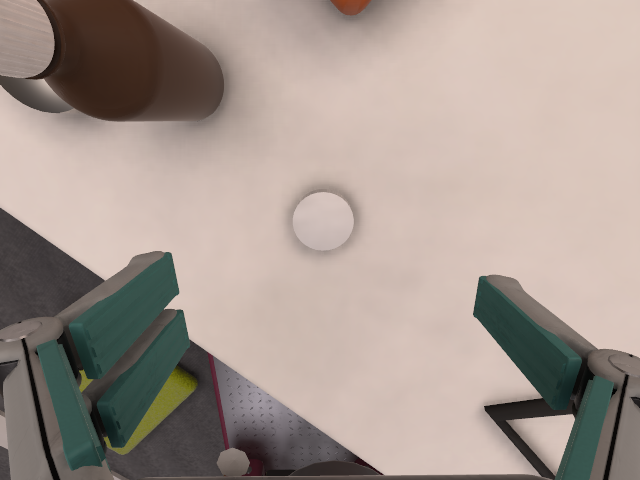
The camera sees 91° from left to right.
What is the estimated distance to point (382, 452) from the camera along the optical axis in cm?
29.7

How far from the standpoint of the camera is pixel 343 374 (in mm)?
265

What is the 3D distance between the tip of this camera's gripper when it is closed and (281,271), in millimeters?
105

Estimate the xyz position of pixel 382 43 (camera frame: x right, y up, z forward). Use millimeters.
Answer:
(35, 112, 180)

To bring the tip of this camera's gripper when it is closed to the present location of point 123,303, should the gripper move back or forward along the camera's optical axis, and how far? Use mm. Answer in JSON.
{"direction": "back", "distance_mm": 37}

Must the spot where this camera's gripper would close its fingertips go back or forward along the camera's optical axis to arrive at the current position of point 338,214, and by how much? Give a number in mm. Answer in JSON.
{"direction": "forward", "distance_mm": 71}

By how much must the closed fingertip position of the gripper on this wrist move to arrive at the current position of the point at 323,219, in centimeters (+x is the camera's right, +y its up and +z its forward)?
(-0.1, 3.7, 7.2)

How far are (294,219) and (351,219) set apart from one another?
37mm

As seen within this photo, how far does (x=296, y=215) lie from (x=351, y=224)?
1.43 inches

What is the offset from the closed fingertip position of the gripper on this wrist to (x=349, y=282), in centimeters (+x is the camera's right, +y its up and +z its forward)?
(1.9, -0.8, 10.3)

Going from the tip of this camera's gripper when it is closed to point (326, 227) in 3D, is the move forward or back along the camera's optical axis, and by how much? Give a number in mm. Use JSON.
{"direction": "forward", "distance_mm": 74}

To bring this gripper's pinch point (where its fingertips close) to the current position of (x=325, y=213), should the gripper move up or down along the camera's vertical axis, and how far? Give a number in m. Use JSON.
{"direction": "up", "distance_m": 0.041}

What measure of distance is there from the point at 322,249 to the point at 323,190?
3.9cm

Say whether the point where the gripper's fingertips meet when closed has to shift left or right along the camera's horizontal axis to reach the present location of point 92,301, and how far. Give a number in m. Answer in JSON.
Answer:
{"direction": "left", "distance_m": 0.067}

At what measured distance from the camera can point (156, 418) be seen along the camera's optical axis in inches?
47.84

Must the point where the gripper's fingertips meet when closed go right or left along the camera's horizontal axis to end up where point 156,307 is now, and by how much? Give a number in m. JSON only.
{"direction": "left", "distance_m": 0.061}

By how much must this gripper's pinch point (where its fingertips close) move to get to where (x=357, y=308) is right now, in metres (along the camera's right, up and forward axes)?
(0.026, -0.029, 0.111)

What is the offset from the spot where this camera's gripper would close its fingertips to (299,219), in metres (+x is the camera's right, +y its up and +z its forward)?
(-0.016, 0.037, 0.074)

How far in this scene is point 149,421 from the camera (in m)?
1.22

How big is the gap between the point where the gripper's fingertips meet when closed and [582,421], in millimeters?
84
